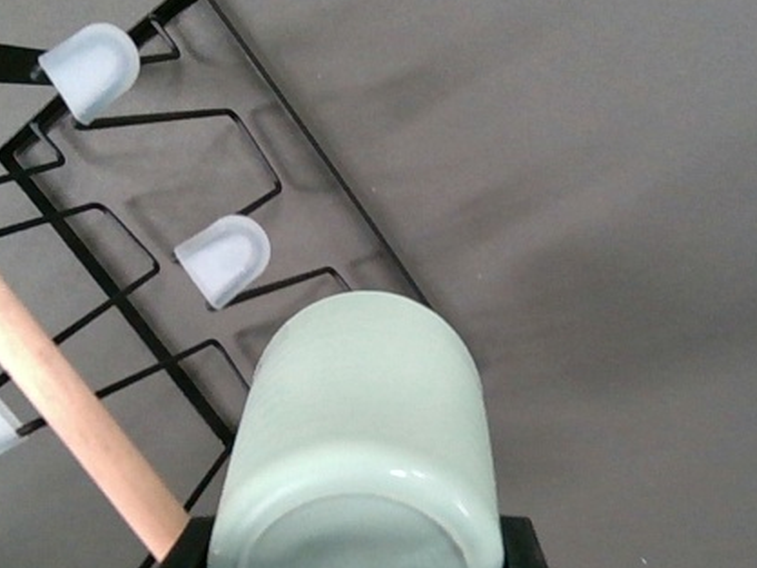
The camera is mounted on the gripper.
If a zoomed-in crop is centered on the peg and I want it on the green cup instead, which way do I slide the crop, left or right? right
Suppose the gripper picks items starting from the bottom of the frame and working up. Which of the peg or the green cup does it pick second? the peg
The peg lands on which side, left or right, if the image is flipped top-to-bottom? left
If a radar at the camera scanned the scene, which of the peg or the green cup would give the shorter echo delay? the green cup
In a Cartesian frame with y pointing up over the image, would subtracting the y of the peg from the y of the green cup give a positive or negative number? negative
